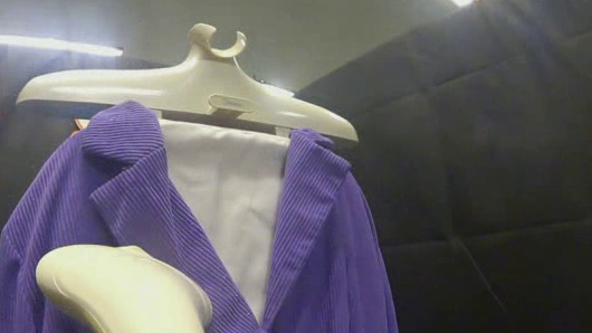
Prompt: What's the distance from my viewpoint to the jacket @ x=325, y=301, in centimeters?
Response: I'd estimate 30.2 centimeters.

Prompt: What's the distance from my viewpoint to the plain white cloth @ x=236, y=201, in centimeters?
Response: I'd estimate 31.3 centimeters.

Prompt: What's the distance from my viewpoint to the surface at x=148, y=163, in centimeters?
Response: I'd estimate 25.1 centimeters.

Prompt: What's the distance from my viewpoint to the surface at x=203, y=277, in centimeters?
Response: I'd estimate 23.3 centimeters.

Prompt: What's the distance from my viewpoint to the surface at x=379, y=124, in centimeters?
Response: I'd estimate 98.7 centimeters.

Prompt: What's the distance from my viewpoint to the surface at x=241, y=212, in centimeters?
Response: I'd estimate 30.9 centimeters.

